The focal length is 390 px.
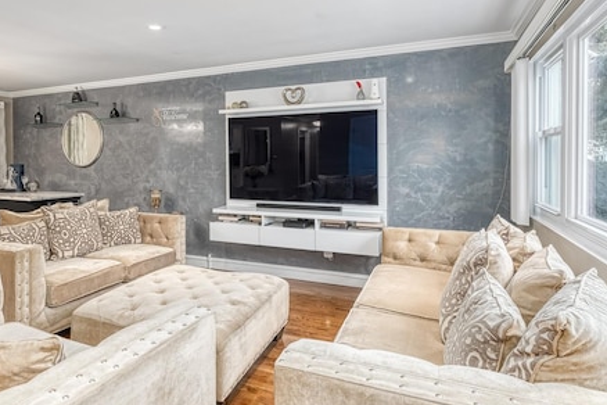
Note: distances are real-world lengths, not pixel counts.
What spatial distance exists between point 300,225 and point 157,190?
1.93m

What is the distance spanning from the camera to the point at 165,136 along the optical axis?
4.63 metres

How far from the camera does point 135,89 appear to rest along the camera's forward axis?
15.5 ft

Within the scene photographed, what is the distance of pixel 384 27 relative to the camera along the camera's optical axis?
3.17m

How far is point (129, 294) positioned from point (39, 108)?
450 cm

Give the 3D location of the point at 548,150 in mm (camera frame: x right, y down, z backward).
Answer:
(1742, -388, -3069)

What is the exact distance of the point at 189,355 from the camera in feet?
4.15

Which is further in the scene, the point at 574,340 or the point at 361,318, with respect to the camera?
the point at 361,318

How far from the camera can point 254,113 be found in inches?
162

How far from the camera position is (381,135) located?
3.79 m

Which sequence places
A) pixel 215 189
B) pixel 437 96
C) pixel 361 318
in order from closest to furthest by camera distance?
pixel 361 318
pixel 437 96
pixel 215 189

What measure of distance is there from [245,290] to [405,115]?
226cm

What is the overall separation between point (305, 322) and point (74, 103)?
4.03 m

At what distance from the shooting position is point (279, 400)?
3.41 feet

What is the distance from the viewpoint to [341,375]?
1.00m

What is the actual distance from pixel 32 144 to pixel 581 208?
6409 mm

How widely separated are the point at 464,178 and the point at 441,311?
81.9 inches

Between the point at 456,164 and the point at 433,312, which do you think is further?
the point at 456,164

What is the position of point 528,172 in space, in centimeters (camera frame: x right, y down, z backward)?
(161, -23, -308)

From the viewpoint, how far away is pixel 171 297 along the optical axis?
7.75 feet

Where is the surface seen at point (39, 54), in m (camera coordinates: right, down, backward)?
(-2.64, -1.48, -3.54)

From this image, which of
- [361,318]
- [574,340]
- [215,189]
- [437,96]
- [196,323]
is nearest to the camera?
[574,340]

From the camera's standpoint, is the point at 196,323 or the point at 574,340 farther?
the point at 196,323
